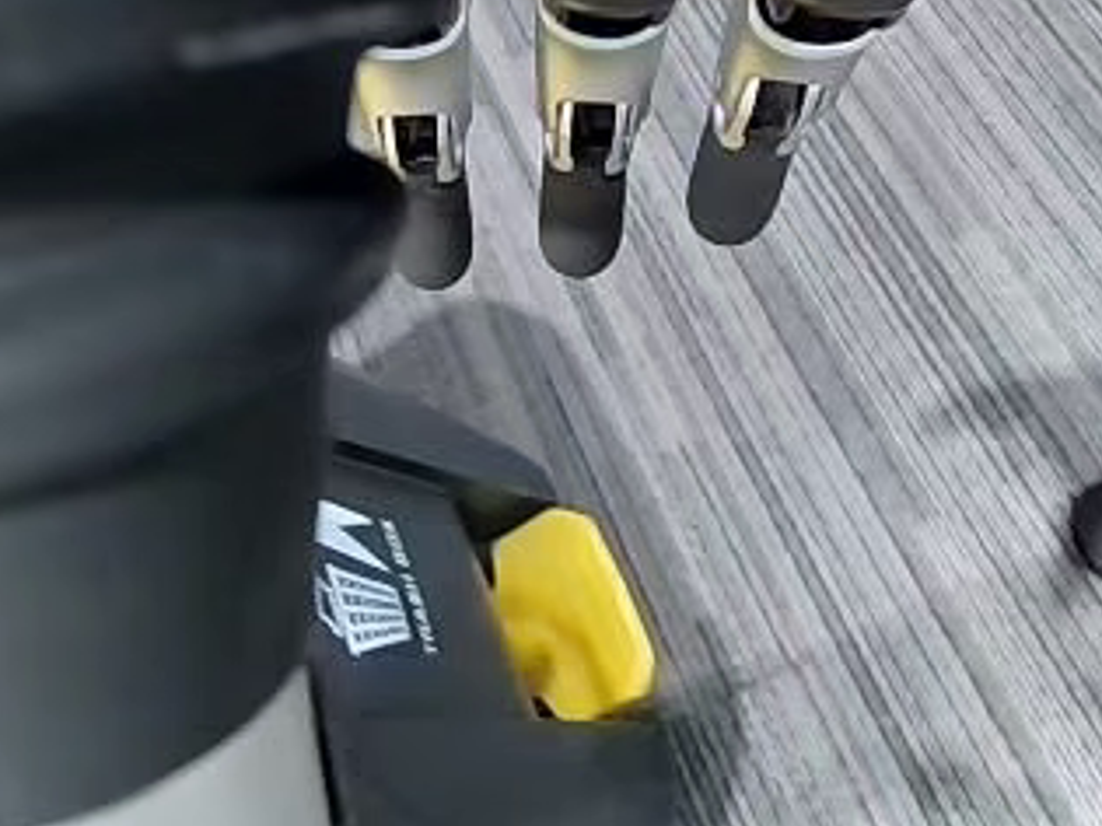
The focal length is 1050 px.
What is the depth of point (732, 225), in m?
0.17
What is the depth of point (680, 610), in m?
0.63
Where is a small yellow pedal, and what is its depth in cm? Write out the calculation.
Pixel: (575, 638)
Edges: (525, 523), (610, 715)
Apparent size = sqrt((610 - 525)^2 + (715 - 523)^2) = 210 px
Real size: about 11.9 cm
Distance from the camera = focal length * real size / apparent size = 1050 * 11.9 / 210 = 59.5 cm
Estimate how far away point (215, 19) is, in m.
0.05
